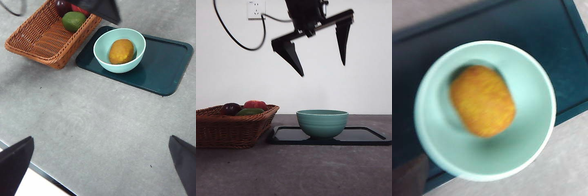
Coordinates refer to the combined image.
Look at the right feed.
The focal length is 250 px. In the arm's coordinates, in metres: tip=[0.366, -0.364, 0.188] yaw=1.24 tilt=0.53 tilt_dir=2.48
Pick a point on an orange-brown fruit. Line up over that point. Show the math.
Orange-brown fruit: at (482, 108)
Where the gripper would land: (498, 147)
Gap right in the picture ≈ -0.018 m
Gap up in the picture ≈ 0.036 m
Picture right, in the arm's axes = (cos(yaw), sin(yaw)) = (cos(1.24), sin(1.24)) = (0.325, 0.946)
Picture up, in the arm's axes = (-sin(yaw), cos(yaw)) = (-0.946, 0.325)
Move = gap right × picture right + gap up × picture up = -0.018 × (0.325, 0.946) + 0.036 × (-0.946, 0.325) = (-0.040, -0.005) m
New position = tip + move = (0.366, -0.364) + (-0.040, -0.005) = (0.326, -0.369) m
Length of the move = √((-0.040)² + (-0.005)²) = 0.040 m
Lined up before moving (within 0.02 m)? 0.040 ≥ 0.02, so no
